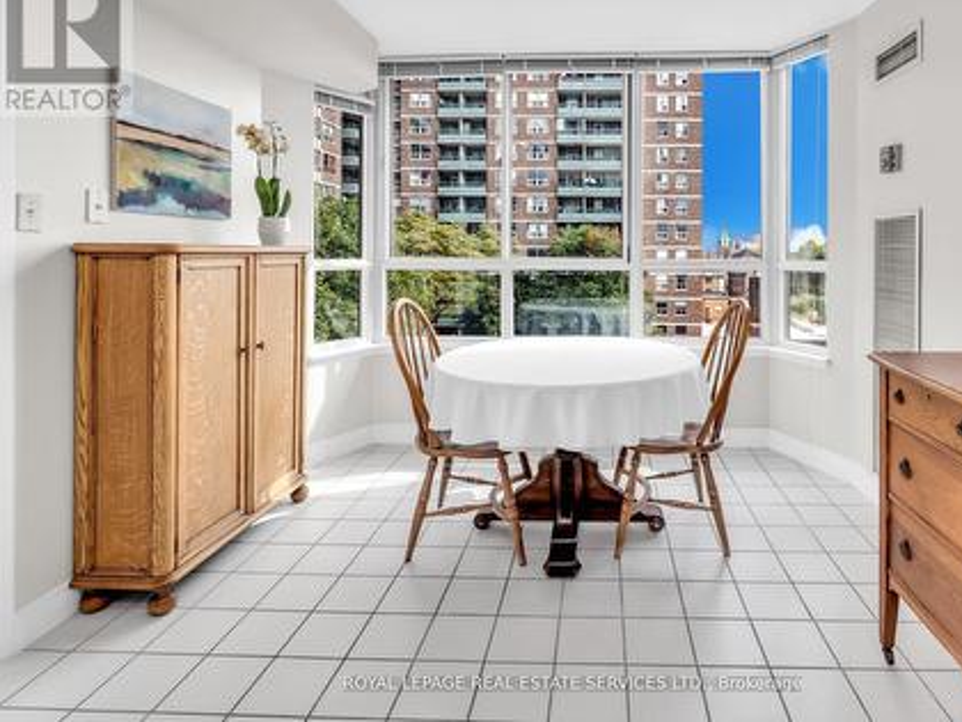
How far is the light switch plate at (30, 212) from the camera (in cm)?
217.6
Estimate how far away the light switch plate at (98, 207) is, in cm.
247.9
